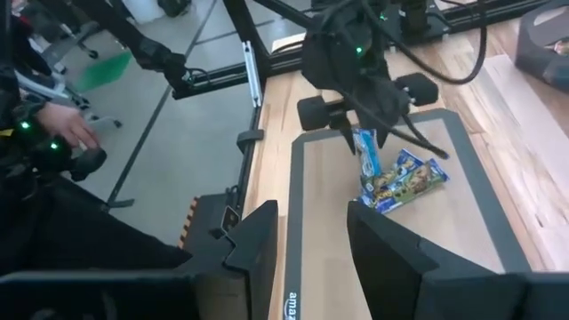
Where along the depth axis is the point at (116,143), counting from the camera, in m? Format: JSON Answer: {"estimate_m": 2.435}
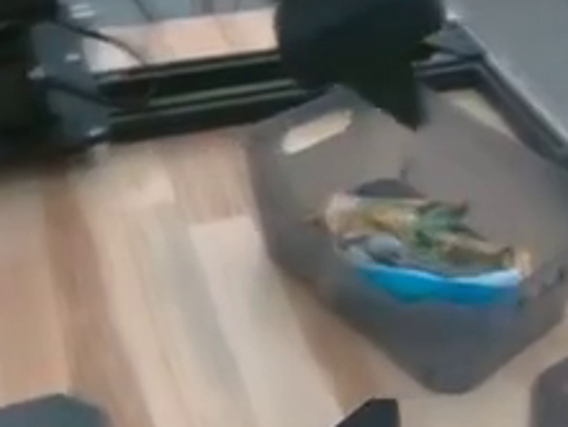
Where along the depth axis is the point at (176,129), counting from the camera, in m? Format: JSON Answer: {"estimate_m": 0.665}
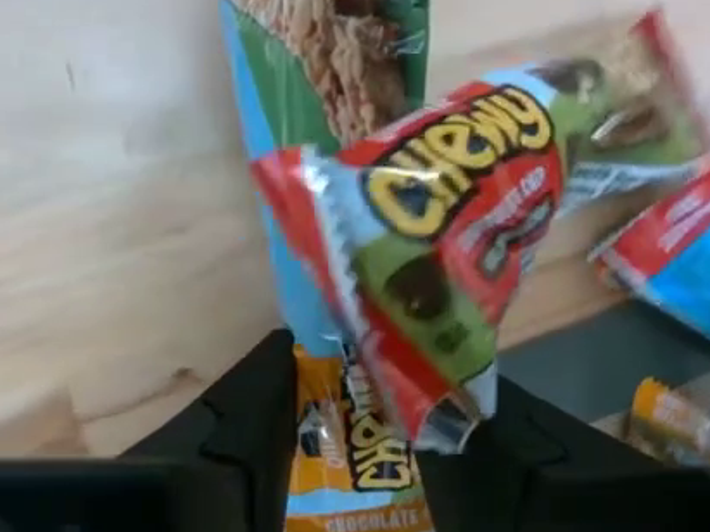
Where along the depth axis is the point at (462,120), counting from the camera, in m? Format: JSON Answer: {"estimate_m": 0.074}
